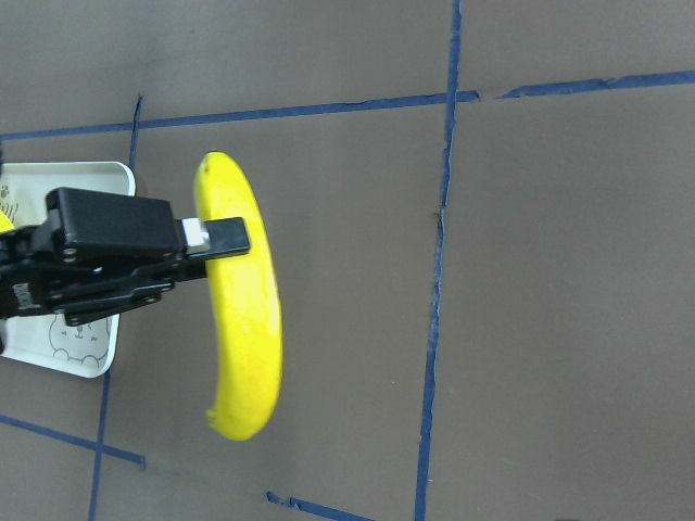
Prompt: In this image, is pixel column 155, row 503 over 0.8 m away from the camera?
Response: No.

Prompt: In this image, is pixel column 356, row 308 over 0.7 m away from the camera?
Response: No.

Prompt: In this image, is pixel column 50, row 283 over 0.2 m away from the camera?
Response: Yes.

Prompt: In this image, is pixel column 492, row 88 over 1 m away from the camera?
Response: No.

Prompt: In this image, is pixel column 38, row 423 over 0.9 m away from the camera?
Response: No.

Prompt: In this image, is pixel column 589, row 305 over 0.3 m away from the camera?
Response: Yes.

